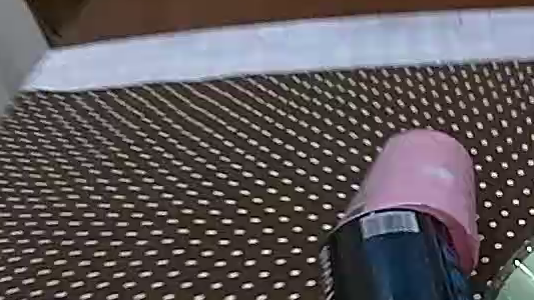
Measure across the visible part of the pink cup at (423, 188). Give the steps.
True size ~ 5.8 cm
Edges: (372, 164), (475, 212)
Apparent size = sqrt((475 - 372)**2 + (212 - 164)**2) = 114 px
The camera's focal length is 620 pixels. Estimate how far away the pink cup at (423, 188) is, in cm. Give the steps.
Distance = focal length * true size / apparent size = 620 * 5.8 / 114 = 31.5 cm
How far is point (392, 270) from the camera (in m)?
0.252
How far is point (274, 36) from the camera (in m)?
0.543
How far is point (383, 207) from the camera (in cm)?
28.6
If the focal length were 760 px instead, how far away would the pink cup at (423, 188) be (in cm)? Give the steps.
Distance = focal length * true size / apparent size = 760 * 5.8 / 114 = 38.7 cm
